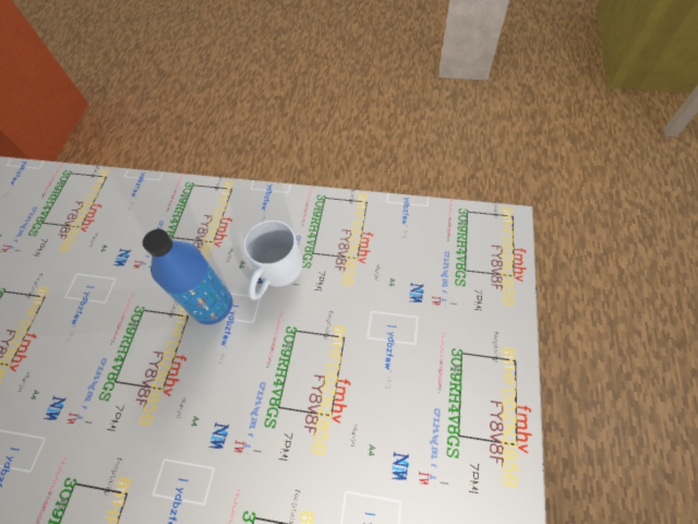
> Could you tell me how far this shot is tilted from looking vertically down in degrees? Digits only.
28
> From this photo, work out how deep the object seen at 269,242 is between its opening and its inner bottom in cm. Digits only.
7.2
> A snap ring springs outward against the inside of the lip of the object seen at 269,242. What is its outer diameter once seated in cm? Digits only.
7.1
